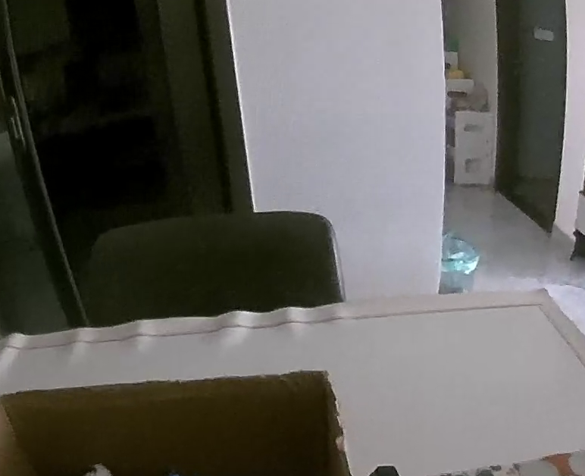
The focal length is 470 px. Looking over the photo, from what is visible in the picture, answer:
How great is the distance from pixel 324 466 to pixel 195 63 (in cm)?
135.8

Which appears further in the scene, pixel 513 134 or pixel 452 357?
pixel 513 134

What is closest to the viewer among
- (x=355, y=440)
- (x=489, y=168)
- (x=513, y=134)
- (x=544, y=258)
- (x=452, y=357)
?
(x=355, y=440)

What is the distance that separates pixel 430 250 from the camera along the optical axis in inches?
59.41

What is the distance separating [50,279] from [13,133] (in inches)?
22.90

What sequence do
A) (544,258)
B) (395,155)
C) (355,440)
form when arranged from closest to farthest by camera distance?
(355,440)
(395,155)
(544,258)

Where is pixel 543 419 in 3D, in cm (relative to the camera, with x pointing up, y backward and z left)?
(-16.5, -39.3, -25.5)

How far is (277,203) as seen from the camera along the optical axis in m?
1.430

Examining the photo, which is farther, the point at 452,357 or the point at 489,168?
the point at 489,168

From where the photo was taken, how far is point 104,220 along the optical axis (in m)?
1.583

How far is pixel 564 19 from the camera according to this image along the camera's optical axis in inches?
84.88

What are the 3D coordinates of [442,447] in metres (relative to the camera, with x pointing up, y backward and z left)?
(-0.183, -0.378, -0.140)

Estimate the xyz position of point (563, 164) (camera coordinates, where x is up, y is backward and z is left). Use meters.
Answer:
(0.519, -2.390, -1.555)

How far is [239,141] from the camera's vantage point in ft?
4.421

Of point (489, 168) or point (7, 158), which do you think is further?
point (489, 168)

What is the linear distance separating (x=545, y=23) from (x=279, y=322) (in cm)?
285.1

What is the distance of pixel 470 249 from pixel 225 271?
1466 millimetres

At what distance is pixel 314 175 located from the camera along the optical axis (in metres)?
1.403

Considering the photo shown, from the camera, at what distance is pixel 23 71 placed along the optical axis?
133.3 centimetres

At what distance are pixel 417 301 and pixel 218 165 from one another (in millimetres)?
1043

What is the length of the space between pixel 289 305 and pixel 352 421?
0.236 metres

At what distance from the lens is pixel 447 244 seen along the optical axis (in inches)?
75.27

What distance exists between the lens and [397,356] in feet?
1.660
